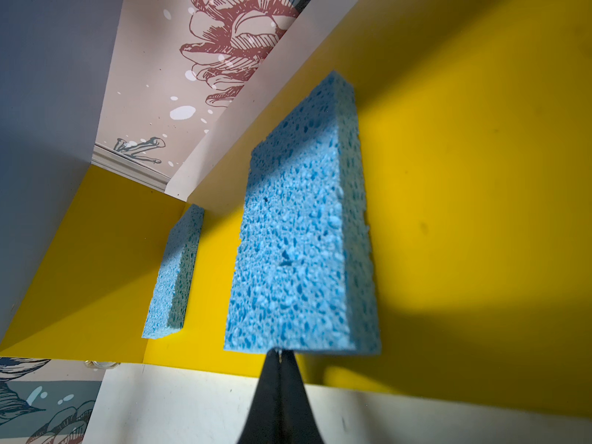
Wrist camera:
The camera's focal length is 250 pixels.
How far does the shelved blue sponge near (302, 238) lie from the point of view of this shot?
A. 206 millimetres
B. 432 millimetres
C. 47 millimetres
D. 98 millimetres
D
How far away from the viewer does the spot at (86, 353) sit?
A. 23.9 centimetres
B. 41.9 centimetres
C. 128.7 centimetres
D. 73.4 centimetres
A
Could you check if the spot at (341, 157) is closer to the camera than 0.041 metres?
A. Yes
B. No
B
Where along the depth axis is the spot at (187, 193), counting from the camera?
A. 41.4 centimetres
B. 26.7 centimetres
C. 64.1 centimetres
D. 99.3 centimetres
A
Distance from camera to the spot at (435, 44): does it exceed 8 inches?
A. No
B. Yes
A
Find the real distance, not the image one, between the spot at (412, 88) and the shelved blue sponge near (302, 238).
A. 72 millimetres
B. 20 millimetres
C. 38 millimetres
A
